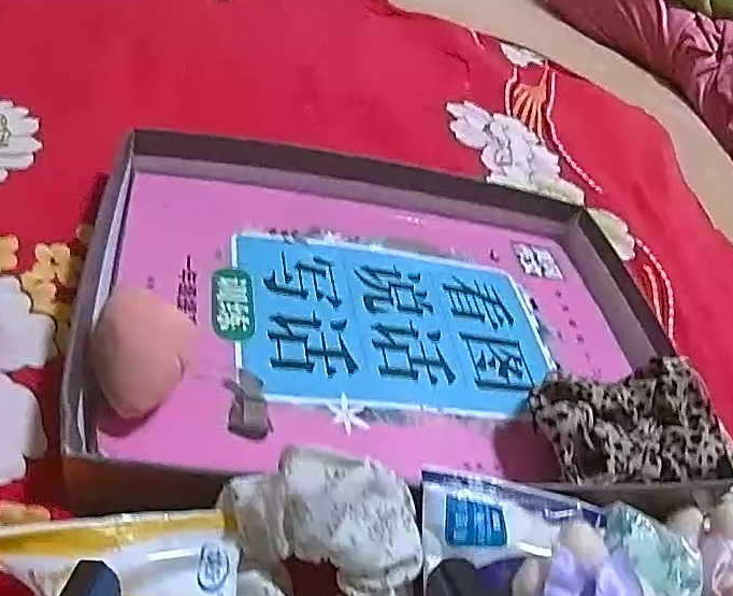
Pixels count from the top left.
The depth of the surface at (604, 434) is 272 mm.
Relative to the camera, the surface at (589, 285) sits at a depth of 416 mm.
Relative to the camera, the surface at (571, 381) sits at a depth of 289 mm.
